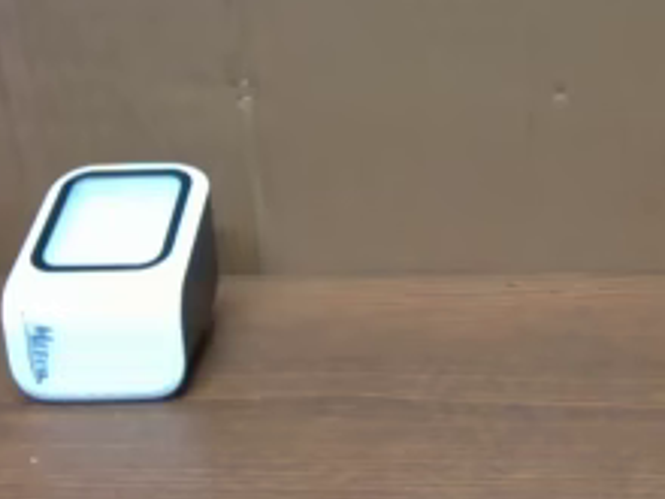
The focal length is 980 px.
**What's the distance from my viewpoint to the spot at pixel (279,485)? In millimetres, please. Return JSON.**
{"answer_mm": 439}

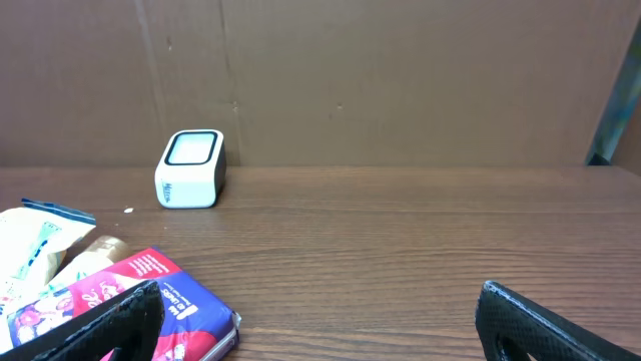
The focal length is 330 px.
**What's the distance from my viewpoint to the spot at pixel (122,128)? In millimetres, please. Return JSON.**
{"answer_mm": 633}

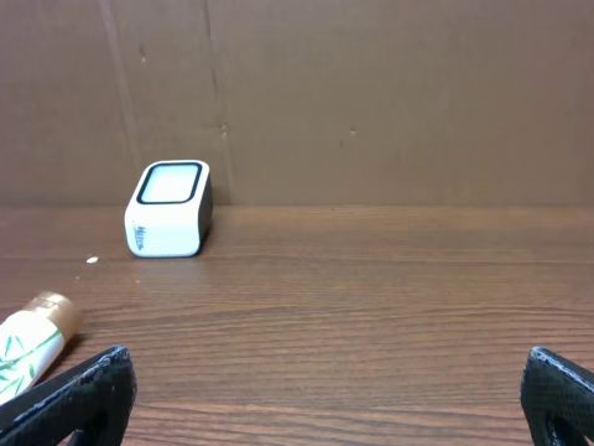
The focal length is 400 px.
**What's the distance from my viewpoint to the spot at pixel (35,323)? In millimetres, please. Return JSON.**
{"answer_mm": 339}

